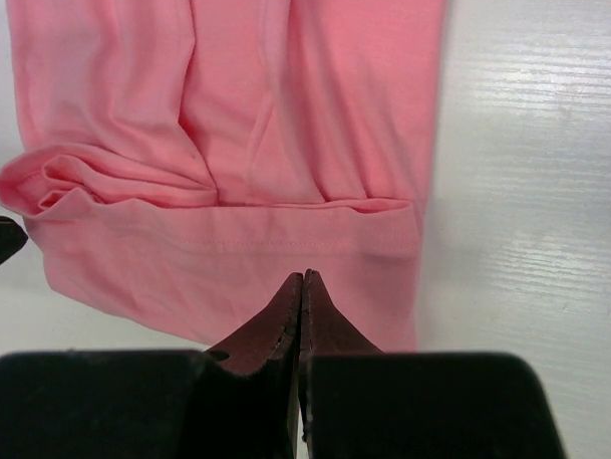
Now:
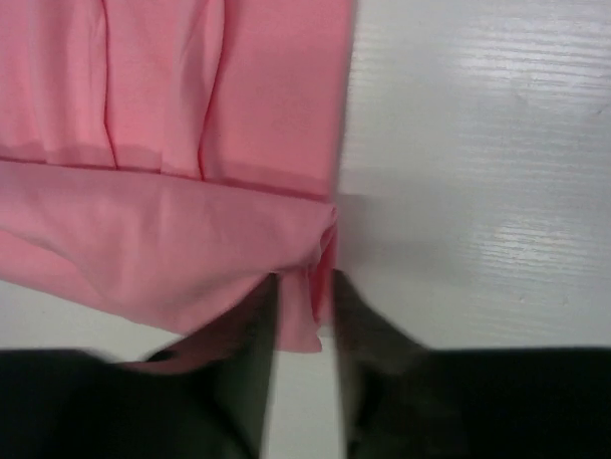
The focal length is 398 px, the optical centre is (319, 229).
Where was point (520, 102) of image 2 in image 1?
[564, 114]
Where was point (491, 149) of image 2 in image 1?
[535, 159]
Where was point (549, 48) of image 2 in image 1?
[593, 63]
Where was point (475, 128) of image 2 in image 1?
[519, 138]
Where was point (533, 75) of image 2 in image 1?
[577, 88]
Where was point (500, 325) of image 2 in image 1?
[542, 334]
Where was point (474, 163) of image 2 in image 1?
[517, 172]
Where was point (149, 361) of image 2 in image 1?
on the gripper
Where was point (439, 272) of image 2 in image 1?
[482, 280]
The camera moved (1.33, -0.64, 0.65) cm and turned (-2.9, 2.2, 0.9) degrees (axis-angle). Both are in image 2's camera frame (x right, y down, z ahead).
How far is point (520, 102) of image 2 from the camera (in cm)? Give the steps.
Match in image 1: (564, 114)
Lens distortion: small
With the camera's turn undone = (564, 114) rotated by (2.9, -2.2, -0.9) degrees = (545, 91)
Parallax in x = 545 - 520 = 25 px
Pixels from centre = 545 - 319 = 226 px
Depth = (focal length × move right - pixels from centre × move ahead) / parallax = (398 × 1.33 - 226 × 0.65) / 25 = (529.34 - 146.9) / 25 = 382.44 / 25 = 15.3 cm
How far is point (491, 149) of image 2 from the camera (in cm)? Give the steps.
Match in image 1: (535, 159)
Lens distortion: small
With the camera's turn undone = (535, 159) rotated by (2.9, -2.2, -0.9) degrees = (516, 136)
Parallax in x = 516 - 491 = 25 px
Pixels from centre = 516 - 319 = 197 px
Depth = (focal length × move right - pixels from centre × move ahead) / parallax = (398 × 1.33 - 197 × 0.65) / 25 = (529.34 - 128.05) / 25 = 401.29 / 25 = 16.1 cm
